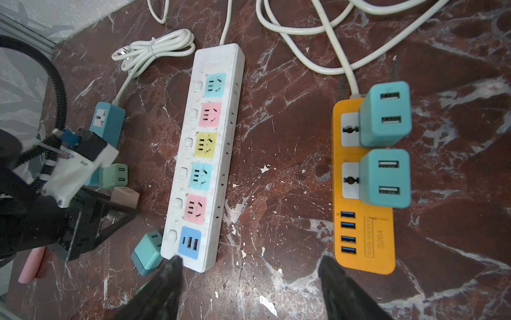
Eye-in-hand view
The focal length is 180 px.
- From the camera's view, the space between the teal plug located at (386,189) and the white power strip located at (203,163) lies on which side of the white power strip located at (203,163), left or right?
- Right.
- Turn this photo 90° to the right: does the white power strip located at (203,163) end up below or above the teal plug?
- Above.
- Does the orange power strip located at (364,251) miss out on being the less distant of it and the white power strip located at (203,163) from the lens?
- No.
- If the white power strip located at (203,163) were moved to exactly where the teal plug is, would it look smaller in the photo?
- No.
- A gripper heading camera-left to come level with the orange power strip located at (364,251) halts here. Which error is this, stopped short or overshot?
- Overshot.
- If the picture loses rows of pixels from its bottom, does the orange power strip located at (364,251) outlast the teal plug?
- No.
